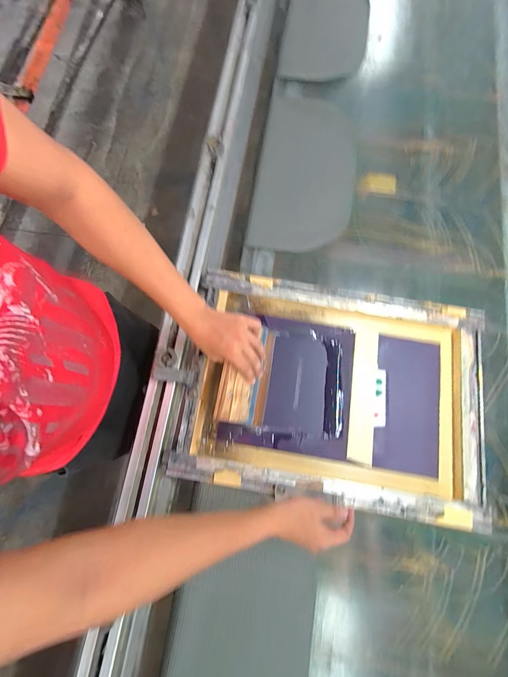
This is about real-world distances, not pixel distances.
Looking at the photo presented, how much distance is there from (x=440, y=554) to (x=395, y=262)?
551 millimetres

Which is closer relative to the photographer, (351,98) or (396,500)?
(396,500)

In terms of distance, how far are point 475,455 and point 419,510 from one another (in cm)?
13.9

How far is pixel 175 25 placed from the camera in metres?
1.737

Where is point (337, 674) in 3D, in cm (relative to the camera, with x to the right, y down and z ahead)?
(13.2, 53.2, 48.4)

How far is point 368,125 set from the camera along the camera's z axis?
751 mm

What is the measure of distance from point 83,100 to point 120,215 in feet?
6.110

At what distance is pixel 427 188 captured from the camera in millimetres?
707

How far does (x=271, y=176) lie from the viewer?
2.434 ft

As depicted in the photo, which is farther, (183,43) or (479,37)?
(183,43)

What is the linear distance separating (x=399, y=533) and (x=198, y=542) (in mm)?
390

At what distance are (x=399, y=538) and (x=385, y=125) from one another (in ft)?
2.964

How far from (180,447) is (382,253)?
574mm

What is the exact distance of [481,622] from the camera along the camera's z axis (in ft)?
1.604

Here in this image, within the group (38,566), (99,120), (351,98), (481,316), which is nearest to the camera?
(38,566)

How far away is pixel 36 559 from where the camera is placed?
0.908ft

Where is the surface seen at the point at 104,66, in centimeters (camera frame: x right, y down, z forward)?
(-82.8, -150.9, 169.4)

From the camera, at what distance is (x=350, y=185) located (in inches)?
28.33

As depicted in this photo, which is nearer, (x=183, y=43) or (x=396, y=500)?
(x=396, y=500)

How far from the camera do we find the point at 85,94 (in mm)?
1662

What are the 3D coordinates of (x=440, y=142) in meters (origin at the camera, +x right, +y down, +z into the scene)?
(0.449, -0.473, 0.737)

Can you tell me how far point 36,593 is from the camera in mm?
260

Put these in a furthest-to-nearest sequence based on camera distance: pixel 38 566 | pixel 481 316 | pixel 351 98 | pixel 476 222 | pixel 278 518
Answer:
pixel 351 98, pixel 476 222, pixel 481 316, pixel 278 518, pixel 38 566
